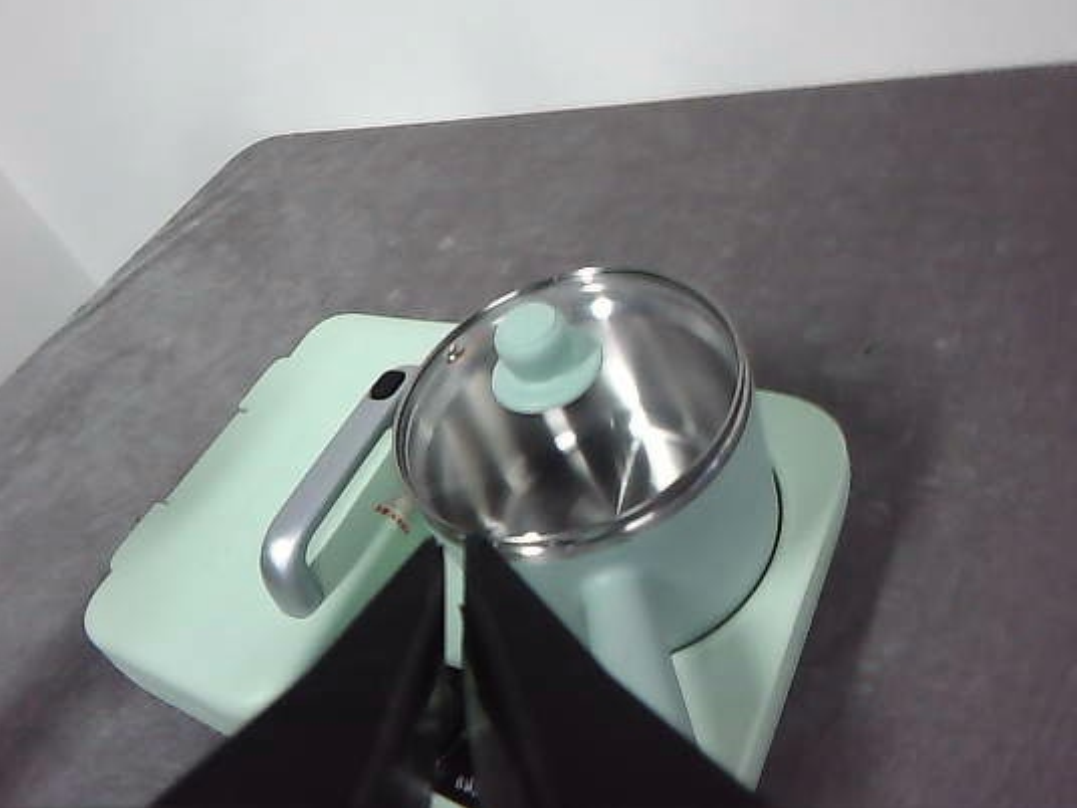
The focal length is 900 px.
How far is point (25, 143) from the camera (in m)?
1.455
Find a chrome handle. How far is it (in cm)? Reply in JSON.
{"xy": [294, 585], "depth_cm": 42.6}
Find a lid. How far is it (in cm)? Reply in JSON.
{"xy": [605, 413], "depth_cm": 40.4}
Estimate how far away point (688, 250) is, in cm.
65.5
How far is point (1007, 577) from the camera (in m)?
0.404
